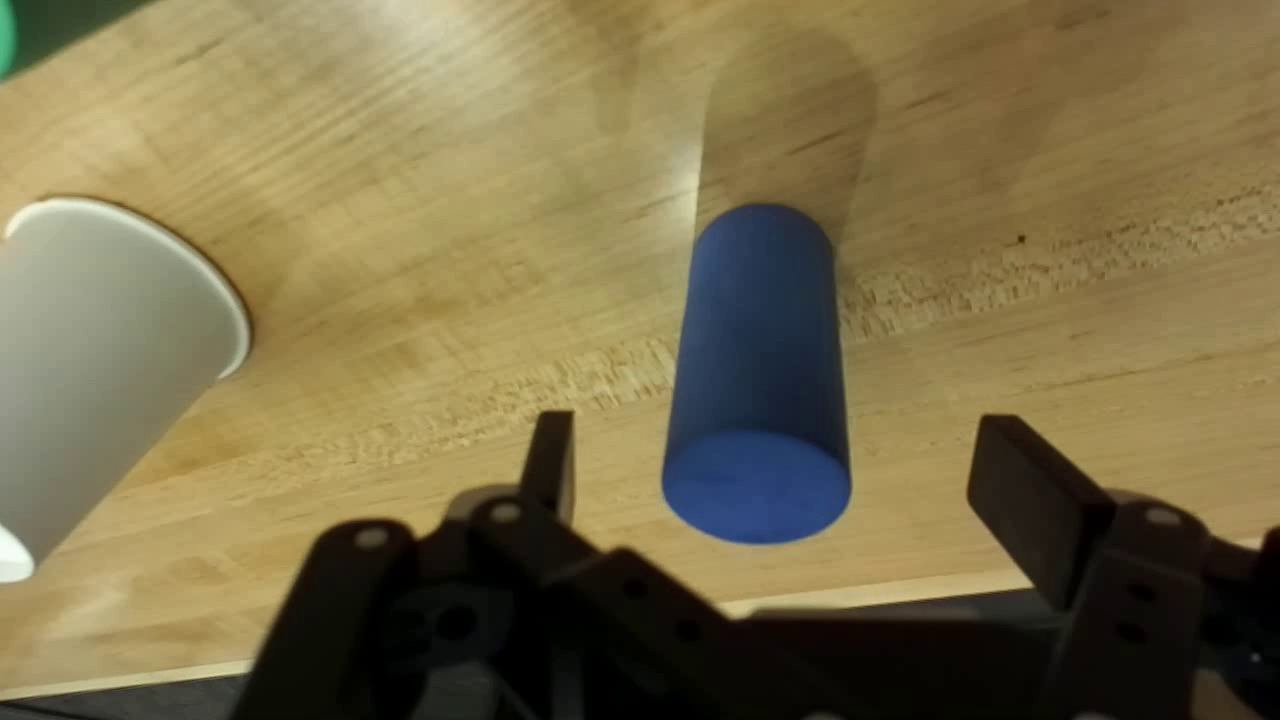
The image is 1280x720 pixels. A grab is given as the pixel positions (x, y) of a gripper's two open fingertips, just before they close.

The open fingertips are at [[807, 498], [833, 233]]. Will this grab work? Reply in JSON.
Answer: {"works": true}

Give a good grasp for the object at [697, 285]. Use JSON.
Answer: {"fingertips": [[629, 376], [896, 393]]}

